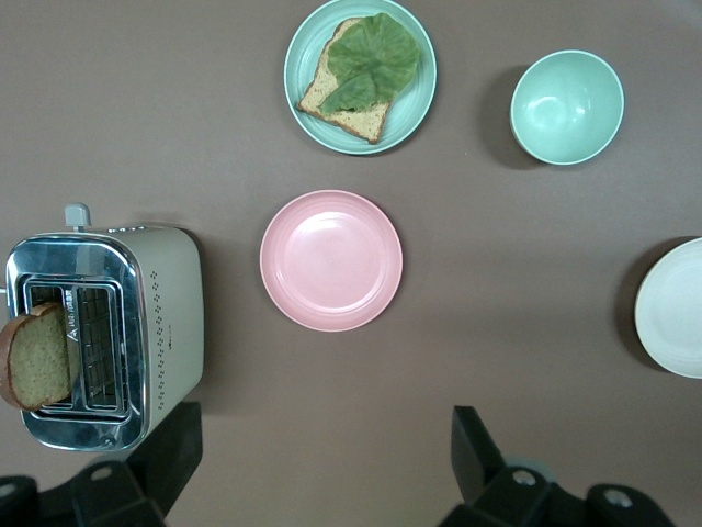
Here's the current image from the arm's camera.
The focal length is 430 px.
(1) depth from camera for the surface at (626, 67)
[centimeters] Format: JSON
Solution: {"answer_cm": 55.3}
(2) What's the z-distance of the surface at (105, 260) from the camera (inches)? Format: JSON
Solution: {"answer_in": 17.7}
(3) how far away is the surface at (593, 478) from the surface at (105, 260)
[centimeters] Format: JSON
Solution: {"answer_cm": 72.3}
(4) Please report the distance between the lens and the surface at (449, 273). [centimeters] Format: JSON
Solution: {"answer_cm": 60.3}
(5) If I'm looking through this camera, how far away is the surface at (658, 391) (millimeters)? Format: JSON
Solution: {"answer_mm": 607}
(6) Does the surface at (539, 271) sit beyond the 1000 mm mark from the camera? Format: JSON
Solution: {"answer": false}
